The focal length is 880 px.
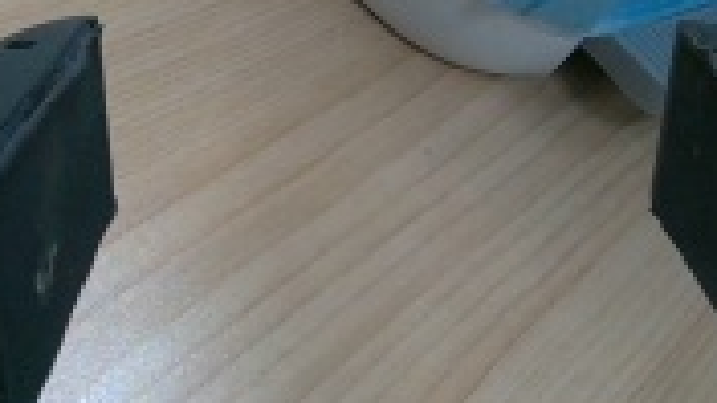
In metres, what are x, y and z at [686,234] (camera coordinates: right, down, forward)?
(0.038, 0.003, 0.105)

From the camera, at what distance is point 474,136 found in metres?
0.238

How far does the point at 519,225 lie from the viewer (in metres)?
0.226

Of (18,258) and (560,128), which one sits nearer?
(18,258)

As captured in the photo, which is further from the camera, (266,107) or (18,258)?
(266,107)

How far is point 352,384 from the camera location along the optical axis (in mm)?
191

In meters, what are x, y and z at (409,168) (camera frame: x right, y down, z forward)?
(0.013, -0.009, 0.227)

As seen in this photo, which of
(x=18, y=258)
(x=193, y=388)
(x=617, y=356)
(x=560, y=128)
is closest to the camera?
(x=18, y=258)

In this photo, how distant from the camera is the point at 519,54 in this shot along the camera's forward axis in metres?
0.241

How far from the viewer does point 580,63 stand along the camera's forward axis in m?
0.266

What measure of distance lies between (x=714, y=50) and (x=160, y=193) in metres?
0.136

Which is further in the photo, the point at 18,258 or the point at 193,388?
the point at 193,388

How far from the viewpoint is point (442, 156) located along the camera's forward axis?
0.761ft

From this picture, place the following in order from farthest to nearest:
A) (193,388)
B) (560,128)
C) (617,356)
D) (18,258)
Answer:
(560,128) > (617,356) > (193,388) > (18,258)

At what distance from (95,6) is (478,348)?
13.0 cm

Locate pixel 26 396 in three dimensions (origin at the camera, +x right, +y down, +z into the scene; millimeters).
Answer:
(-31, 18, 84)

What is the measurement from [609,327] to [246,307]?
3.44 inches

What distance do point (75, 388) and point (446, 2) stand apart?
13.1cm

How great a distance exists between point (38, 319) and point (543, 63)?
186mm

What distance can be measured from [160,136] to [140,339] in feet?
0.169

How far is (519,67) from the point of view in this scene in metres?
0.247

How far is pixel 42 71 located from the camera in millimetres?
90

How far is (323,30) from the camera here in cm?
24.4
